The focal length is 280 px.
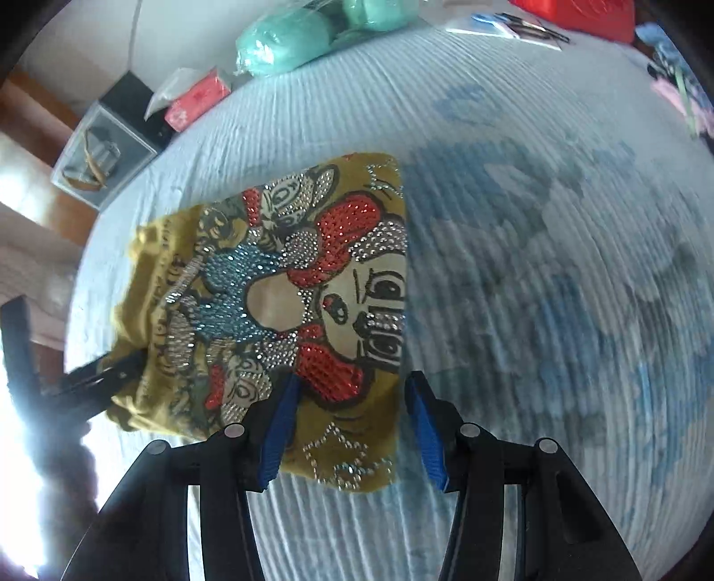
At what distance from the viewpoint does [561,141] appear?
142mm

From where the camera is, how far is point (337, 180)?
161mm

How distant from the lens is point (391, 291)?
0.437ft

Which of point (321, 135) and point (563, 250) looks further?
point (321, 135)

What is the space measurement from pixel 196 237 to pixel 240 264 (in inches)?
2.61

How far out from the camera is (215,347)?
16.0 centimetres

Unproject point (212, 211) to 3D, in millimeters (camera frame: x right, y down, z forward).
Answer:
(-115, -76, 194)

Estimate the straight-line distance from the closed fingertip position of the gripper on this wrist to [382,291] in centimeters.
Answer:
4.5

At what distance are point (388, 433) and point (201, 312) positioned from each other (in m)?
0.14

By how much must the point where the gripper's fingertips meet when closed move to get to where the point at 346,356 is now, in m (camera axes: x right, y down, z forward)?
(-0.004, -0.011, 0.001)

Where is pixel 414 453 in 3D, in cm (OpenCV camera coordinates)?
(3.2, 7.7, 12.5)

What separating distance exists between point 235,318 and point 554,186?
22.8 centimetres

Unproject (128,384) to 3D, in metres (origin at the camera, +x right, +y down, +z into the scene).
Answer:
(-0.184, 0.065, 0.162)

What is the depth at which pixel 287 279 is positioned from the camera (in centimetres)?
15.5

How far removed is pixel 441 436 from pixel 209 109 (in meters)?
0.54

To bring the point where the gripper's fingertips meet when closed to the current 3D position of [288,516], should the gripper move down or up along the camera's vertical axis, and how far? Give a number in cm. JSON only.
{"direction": "down", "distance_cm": 10.0}

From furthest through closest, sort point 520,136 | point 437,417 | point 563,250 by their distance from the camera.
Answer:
point 520,136, point 563,250, point 437,417

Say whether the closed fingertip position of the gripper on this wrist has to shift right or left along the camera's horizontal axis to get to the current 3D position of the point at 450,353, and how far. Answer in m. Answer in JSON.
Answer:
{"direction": "right", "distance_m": 0.049}

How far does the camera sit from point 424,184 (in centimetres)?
16.6

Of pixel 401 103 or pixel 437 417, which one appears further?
pixel 401 103

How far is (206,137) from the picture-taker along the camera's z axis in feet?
0.98

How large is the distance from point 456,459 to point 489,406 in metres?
0.07

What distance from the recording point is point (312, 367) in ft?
0.44

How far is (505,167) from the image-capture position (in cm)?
15.1

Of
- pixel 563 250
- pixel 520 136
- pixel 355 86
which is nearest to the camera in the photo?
pixel 563 250

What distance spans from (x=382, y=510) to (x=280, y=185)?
0.712ft
